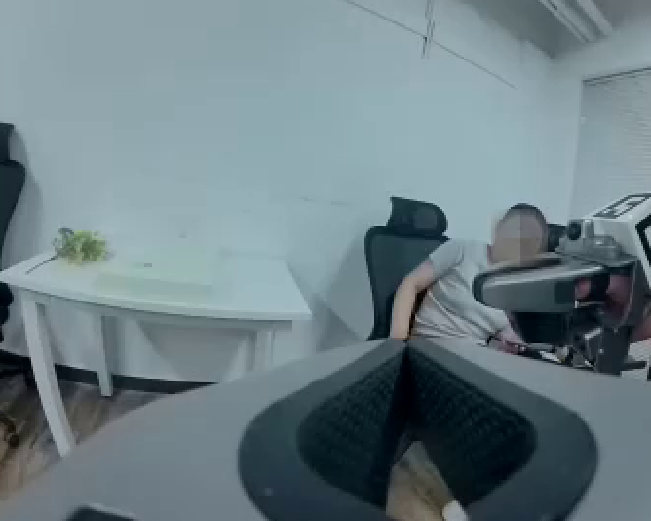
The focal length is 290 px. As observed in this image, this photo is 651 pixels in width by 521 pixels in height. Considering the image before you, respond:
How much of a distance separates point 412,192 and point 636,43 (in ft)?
6.604

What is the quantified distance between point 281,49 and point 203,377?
5.449ft

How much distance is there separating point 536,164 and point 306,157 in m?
1.771

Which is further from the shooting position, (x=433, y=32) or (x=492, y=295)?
(x=433, y=32)

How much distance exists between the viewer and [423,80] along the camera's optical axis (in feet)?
4.557

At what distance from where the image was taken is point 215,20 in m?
1.067

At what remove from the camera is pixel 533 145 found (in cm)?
173.0

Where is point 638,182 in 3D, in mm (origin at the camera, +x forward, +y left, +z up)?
(1148, -1930, 372)

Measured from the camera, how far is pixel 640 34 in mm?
870

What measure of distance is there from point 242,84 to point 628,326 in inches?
58.08

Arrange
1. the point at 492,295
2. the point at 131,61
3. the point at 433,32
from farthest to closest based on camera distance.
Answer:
the point at 433,32 > the point at 131,61 > the point at 492,295

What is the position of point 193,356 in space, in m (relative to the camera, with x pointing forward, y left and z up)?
(1.494, 0.656, -0.486)

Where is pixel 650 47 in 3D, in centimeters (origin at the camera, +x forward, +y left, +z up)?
(84.4, -212.1, 130.4)

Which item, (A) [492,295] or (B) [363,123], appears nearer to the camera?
(A) [492,295]

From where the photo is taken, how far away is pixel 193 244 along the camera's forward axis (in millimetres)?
1319

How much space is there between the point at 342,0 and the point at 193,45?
2.584ft

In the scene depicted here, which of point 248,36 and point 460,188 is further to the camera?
point 460,188

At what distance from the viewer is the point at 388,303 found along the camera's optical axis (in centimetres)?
128.2

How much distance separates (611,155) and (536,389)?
2303mm

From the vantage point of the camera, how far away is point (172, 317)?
81.0 centimetres

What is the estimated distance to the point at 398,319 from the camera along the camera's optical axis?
126.4cm

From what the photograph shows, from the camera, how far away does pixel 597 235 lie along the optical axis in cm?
19.8

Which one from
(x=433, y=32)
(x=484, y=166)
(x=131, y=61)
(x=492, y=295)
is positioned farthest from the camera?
(x=484, y=166)
